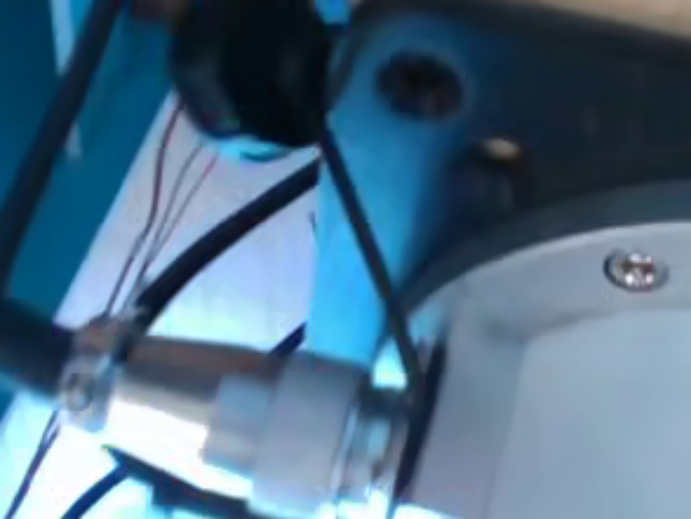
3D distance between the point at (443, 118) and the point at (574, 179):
2.0 centimeters.
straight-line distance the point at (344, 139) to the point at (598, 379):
5.1 centimeters.
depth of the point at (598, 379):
18.8 centimeters.
